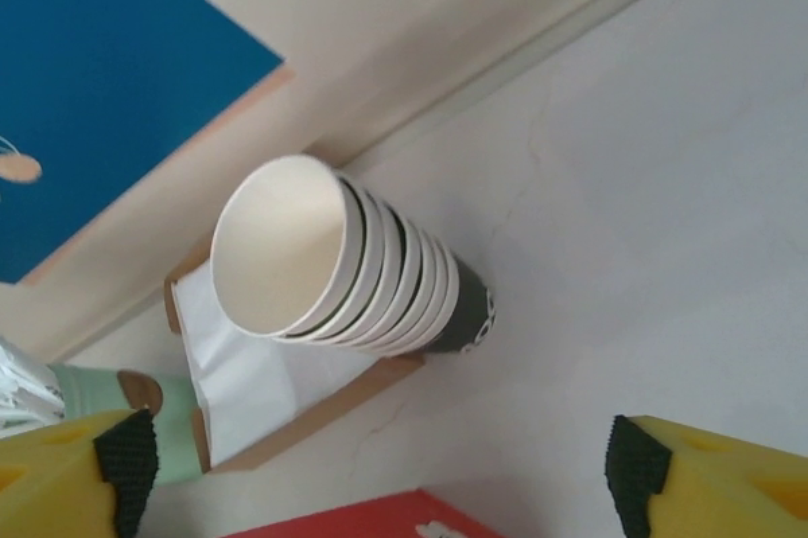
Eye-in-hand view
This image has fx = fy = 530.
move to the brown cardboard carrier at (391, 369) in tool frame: right by 0.9 cm; down by 18.9 cm; forward by 24.7 cm
